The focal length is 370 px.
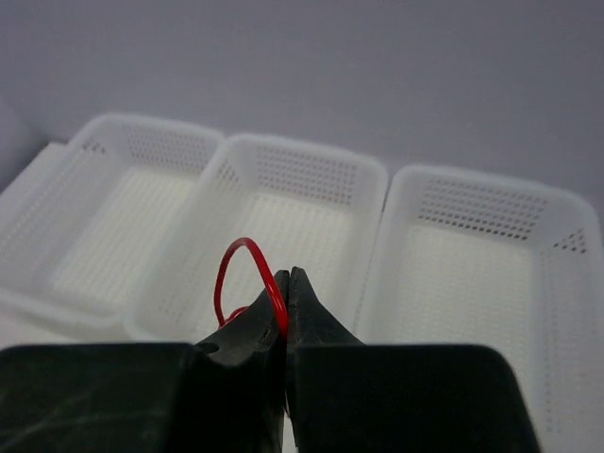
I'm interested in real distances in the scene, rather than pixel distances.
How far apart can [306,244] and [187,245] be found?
180mm

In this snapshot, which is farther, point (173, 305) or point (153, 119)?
point (153, 119)

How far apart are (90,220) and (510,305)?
26.85 inches

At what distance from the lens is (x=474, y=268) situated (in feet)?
1.804

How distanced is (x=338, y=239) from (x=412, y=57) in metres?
0.281

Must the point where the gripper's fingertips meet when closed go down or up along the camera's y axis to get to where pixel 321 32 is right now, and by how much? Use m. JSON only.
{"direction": "up", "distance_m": 0.245}

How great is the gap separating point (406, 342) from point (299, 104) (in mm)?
356

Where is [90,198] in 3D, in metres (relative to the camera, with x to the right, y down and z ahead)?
(-0.374, -0.053, 0.647)

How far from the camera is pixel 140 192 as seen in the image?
2.209 feet

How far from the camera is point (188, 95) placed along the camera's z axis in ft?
1.859

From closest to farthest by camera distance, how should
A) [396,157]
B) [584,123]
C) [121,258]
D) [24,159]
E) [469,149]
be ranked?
[584,123] < [469,149] < [396,157] < [121,258] < [24,159]

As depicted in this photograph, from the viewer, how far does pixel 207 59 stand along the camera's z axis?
0.502 m

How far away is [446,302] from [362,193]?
0.200m

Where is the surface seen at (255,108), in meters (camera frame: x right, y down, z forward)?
(-0.072, -0.179, 0.550)

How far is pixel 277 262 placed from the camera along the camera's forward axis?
574 millimetres

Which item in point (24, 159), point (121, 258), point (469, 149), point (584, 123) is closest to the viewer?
point (584, 123)

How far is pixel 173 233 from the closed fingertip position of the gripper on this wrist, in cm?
38.2

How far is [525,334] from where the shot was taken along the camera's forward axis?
492 mm

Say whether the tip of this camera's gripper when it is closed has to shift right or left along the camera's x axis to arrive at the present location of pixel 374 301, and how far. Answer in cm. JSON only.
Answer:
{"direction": "right", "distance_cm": 8.6}

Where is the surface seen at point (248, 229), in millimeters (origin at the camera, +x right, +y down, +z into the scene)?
(-90, 1, 610)

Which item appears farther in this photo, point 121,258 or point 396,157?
point 121,258

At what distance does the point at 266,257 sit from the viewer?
58.1 centimetres

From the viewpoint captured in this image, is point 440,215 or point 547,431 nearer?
point 547,431

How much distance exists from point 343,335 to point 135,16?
54.3 centimetres

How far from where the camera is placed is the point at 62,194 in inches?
23.67

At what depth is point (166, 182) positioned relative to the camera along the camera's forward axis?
26.88 inches

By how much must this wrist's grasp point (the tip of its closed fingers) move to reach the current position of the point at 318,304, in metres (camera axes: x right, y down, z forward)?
(0.009, 0.002, -0.044)
